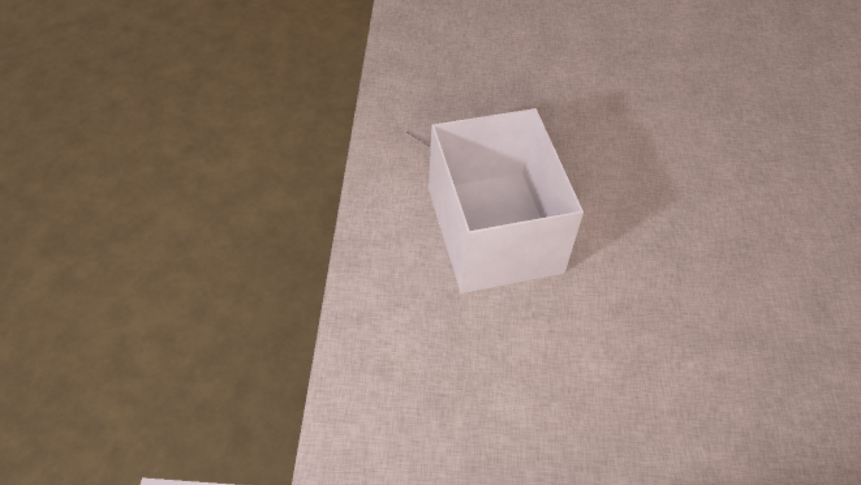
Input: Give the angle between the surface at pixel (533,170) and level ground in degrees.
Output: 90
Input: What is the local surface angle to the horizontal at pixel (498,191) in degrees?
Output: 0
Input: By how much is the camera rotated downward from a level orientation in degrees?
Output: 55
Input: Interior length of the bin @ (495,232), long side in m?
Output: 0.175
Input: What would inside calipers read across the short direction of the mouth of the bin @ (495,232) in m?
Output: 0.140
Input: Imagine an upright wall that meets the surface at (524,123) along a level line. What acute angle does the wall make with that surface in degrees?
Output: 0
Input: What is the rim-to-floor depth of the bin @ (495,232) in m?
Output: 0.134
